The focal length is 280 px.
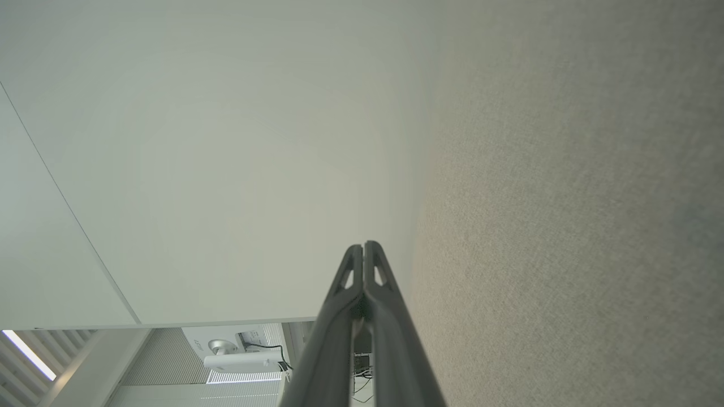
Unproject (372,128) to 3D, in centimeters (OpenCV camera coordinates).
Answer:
(2.5, -24.1, 68.0)

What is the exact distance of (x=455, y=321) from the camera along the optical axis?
0.28 meters

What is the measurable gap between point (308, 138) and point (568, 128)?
0.62 meters

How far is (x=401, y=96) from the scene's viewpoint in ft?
2.12

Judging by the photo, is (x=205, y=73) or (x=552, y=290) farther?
(x=205, y=73)

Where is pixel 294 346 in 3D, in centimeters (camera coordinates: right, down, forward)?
(-28.1, 50.0, 115.8)

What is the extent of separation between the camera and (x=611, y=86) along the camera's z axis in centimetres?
11.5

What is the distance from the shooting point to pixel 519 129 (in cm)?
17.7

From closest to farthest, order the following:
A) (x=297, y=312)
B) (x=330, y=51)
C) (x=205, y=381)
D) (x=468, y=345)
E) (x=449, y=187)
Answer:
(x=468, y=345), (x=449, y=187), (x=330, y=51), (x=297, y=312), (x=205, y=381)

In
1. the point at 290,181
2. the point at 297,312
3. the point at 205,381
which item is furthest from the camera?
the point at 205,381

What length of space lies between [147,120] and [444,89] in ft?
2.18

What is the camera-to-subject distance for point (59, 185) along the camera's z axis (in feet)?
2.16

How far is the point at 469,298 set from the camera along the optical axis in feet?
0.83

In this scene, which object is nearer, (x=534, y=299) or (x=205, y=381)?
(x=534, y=299)

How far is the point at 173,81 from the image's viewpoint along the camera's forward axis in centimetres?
59.2

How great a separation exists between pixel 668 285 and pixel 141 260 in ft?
3.36

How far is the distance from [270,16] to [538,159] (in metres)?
0.62

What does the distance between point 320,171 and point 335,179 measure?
0.140 feet

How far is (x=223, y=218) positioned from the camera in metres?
0.77

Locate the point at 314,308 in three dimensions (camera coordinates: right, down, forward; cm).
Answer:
(-17.1, 29.2, 98.9)

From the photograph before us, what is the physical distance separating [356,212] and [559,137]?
26.43 inches

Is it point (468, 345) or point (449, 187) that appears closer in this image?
point (468, 345)

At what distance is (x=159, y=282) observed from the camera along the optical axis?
0.84m
